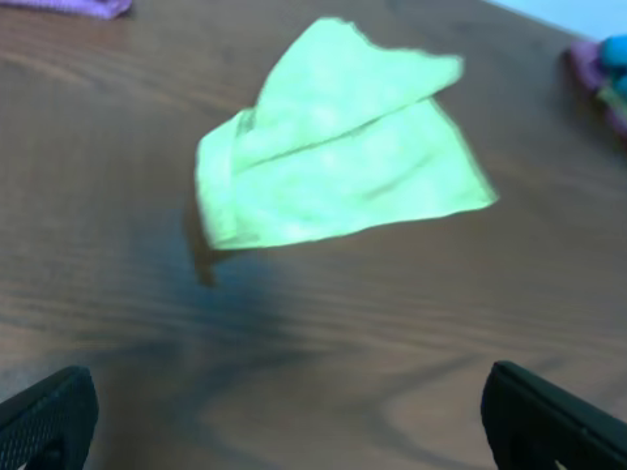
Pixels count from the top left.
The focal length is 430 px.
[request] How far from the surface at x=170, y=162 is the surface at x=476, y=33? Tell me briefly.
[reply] Estimated: 0.478 metres.
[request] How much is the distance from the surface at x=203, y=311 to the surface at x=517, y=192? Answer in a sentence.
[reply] They're about 0.338 metres apart.
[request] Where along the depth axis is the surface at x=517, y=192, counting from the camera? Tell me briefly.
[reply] Maybe 0.434 metres.
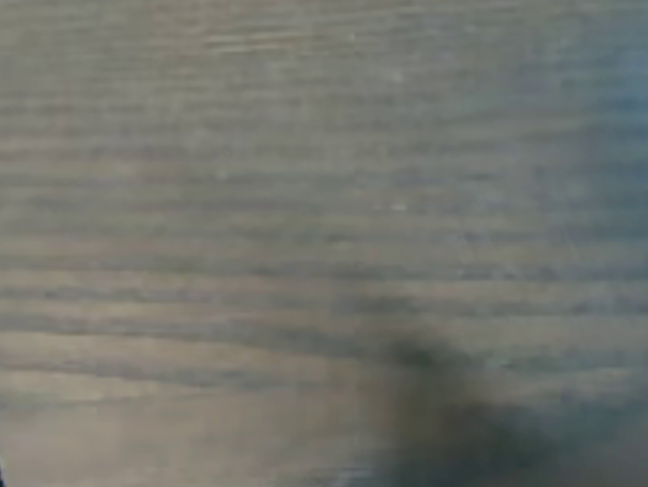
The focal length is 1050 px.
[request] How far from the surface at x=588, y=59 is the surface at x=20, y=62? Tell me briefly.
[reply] Estimated: 0.130 metres.
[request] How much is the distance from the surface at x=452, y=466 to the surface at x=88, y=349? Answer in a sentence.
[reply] They're about 0.075 metres apart.
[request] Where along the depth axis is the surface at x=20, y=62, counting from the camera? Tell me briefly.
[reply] Maybe 0.249 metres.
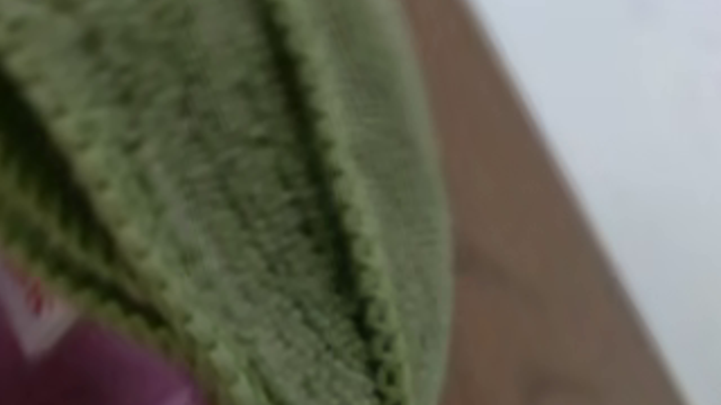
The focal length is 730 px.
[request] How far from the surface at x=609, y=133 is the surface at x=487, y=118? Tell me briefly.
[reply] Estimated: 0.101 metres.
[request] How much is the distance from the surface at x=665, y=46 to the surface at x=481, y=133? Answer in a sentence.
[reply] They're about 0.094 metres apart.
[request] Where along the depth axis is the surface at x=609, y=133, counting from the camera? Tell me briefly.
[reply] Maybe 0.398 metres.
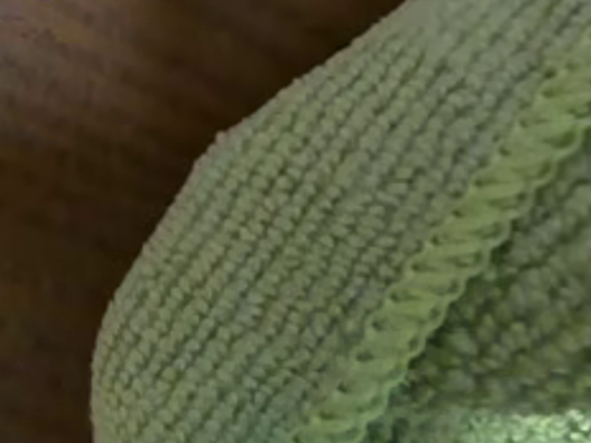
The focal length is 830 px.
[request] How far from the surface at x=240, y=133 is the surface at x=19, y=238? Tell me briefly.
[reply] Estimated: 0.024 metres.
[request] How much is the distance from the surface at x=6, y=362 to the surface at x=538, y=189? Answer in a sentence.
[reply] They're about 0.052 metres apart.
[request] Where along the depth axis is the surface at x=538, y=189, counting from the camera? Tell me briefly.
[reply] Maybe 0.066 metres.
